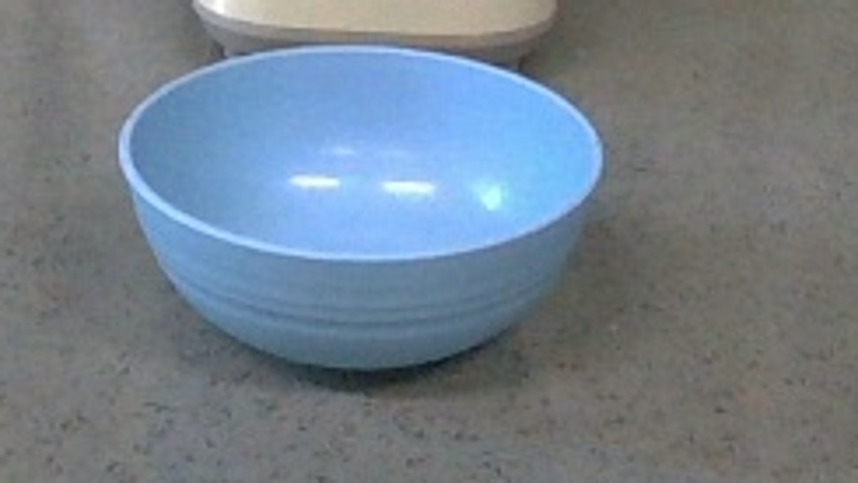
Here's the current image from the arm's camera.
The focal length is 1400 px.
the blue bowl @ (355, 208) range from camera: 45.6 cm
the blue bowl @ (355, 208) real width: 11.5 cm
